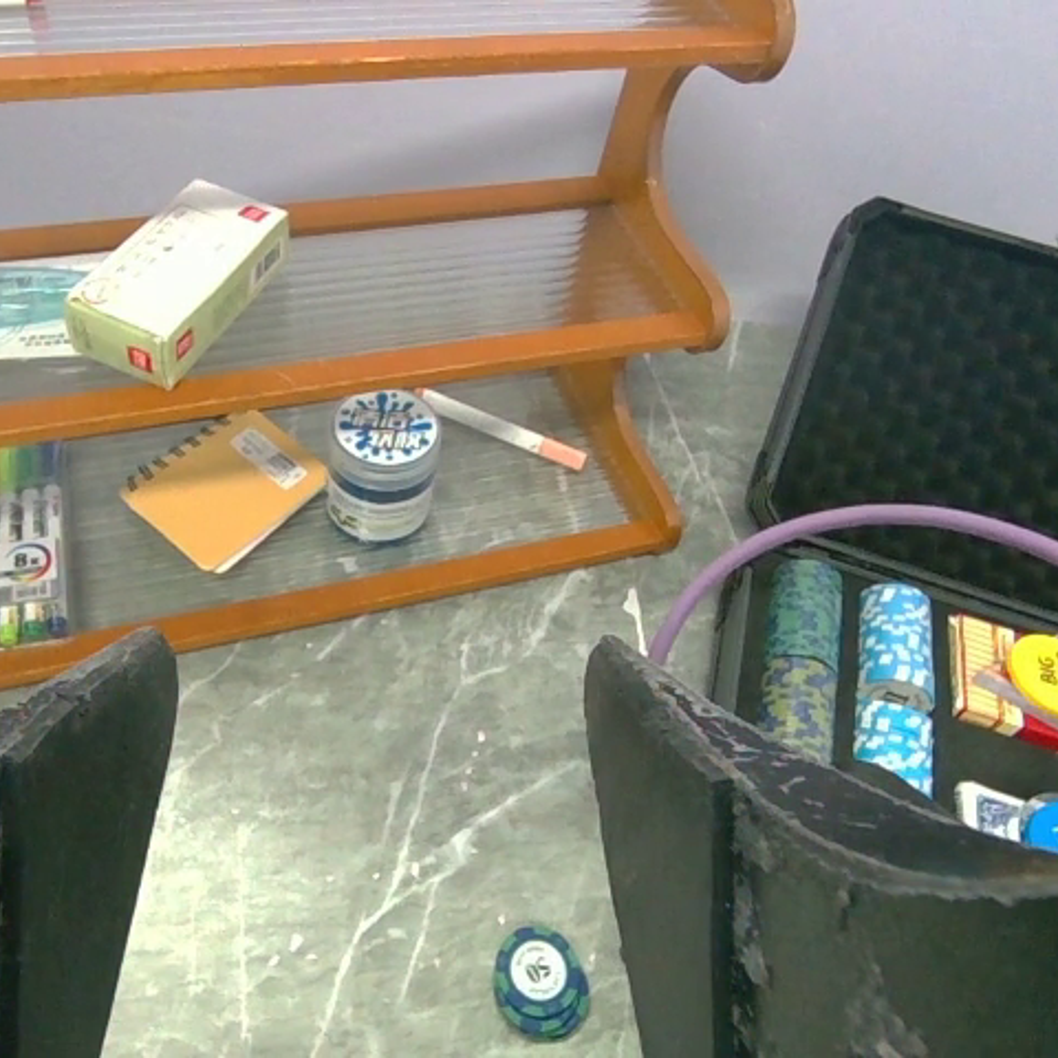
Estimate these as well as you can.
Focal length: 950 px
the cream carton physical width ... 2.4 inches
which nearer the yellow button vs the cream carton ... The cream carton
the case at x=1034, y=386 depth value ... 22.2 inches
